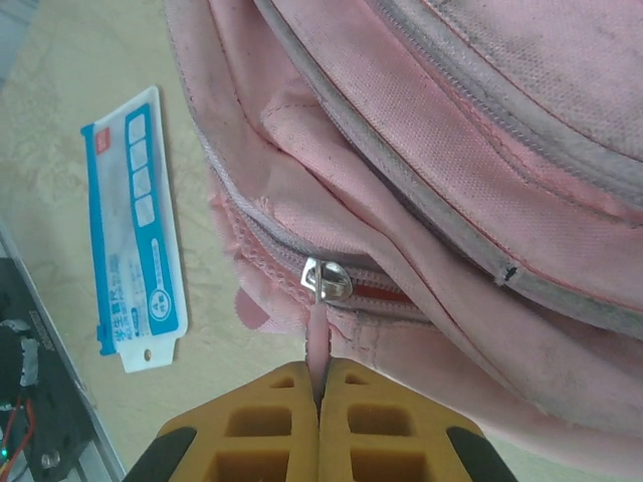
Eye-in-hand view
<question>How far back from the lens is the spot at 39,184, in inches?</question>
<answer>14in.</answer>
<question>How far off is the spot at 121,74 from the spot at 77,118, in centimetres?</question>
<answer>6cm.</answer>
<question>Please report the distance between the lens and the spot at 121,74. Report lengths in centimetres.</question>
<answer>30cm.</answer>
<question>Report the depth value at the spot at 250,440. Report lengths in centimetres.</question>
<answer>6cm.</answer>
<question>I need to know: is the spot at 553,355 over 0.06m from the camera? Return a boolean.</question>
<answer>True</answer>
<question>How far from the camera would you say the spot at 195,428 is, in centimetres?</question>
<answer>6cm.</answer>
